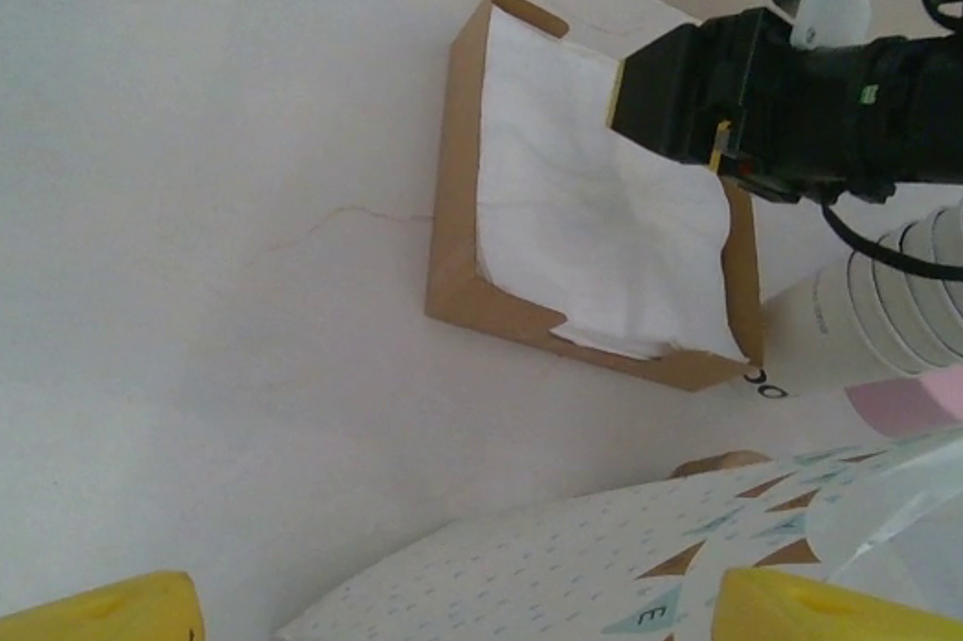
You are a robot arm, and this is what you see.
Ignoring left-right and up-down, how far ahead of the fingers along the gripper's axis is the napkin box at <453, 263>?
0.299 meters.

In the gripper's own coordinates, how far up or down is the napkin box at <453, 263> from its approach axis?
Down 0.061 meters.

